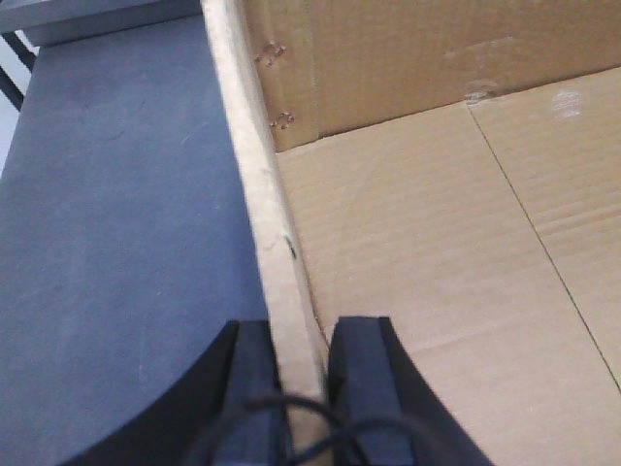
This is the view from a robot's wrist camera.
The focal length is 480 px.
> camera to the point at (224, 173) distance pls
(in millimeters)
607 mm
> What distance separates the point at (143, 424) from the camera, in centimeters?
7.2 cm
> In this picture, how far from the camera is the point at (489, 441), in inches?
10.0 in
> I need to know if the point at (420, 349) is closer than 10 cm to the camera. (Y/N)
N
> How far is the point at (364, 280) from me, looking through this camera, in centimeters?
29.2 cm
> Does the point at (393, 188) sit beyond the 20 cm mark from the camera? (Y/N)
Y
